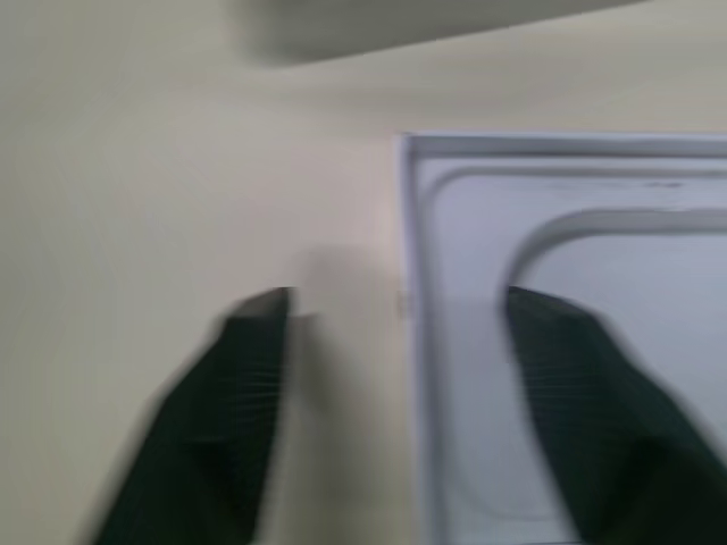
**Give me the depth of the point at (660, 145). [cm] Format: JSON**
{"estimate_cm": 11.8}

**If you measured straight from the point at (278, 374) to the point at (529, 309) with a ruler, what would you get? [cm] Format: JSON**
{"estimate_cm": 5.2}

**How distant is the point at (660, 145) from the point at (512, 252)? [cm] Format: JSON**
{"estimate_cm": 5.2}

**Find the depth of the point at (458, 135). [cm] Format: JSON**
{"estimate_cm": 11.4}

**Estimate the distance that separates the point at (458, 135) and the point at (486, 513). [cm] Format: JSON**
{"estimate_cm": 8.7}

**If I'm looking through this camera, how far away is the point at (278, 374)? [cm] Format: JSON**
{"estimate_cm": 9.3}

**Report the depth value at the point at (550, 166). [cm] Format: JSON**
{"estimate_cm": 11.7}

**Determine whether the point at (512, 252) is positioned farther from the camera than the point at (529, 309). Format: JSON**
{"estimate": true}

